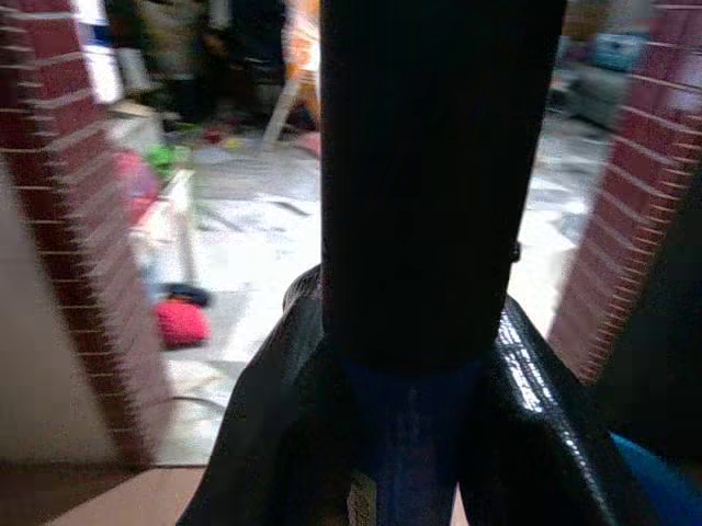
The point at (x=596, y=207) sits 84.2 centimetres from the camera.
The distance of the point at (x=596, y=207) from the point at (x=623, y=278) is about 15.2 centimetres.
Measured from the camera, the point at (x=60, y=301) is 69.8 centimetres away.
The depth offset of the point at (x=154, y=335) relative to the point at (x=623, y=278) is 16.6 centimetres.
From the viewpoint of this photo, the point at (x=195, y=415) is 103.1 centimetres away.
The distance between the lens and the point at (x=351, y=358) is 6.0 centimetres.
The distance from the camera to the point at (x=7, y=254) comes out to 65.7 centimetres.
